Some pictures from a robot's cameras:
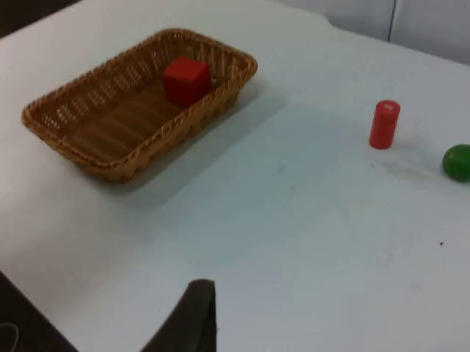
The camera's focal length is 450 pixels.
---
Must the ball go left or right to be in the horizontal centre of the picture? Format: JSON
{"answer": "left"}

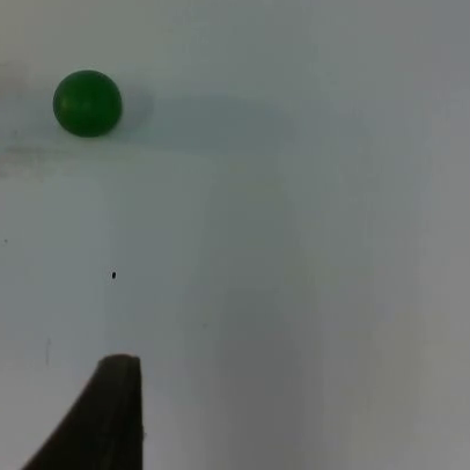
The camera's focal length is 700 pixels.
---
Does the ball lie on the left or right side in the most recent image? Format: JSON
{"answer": "left"}

